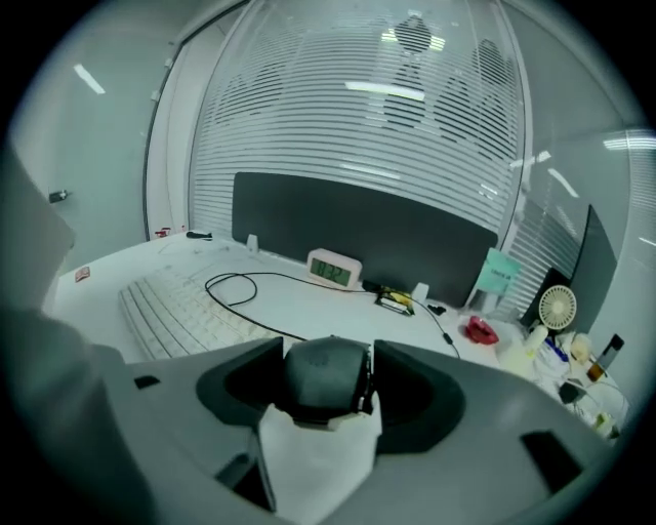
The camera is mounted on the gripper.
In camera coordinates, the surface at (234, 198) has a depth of 45 centimetres.
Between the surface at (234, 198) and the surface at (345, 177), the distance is 37 centimetres.
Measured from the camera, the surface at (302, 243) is 43 centimetres away.
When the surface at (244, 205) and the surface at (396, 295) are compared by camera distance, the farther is the surface at (244, 205).
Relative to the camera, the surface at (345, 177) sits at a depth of 40 centimetres.
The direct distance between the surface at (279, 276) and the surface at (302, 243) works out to 12 centimetres.
